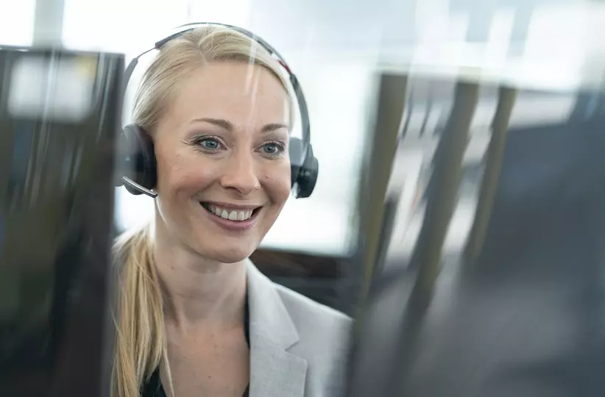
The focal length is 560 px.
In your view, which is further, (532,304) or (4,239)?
(532,304)

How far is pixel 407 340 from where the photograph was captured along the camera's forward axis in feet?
2.90

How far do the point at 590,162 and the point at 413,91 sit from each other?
0.35 m

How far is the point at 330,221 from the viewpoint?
85cm

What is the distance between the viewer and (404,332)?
0.88 m

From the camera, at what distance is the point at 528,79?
0.93m

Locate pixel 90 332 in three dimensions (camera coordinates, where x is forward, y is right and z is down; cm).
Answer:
(74, -28, 18)

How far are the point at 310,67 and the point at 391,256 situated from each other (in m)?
0.31

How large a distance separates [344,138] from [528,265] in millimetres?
381

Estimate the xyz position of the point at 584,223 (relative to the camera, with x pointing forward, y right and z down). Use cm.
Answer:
(96, 48, 4)

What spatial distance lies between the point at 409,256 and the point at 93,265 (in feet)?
1.52

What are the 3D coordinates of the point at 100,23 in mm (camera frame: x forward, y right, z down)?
(754, -273, -236)

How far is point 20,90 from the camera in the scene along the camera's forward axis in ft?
2.43

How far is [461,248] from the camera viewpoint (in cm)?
90

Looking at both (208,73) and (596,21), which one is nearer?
(208,73)

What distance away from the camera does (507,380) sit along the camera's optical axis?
0.91m

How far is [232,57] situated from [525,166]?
0.51 meters

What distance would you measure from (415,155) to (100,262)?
49 centimetres

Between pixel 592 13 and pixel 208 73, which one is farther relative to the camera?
pixel 592 13

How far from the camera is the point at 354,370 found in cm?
86

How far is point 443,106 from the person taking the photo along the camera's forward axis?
0.89m
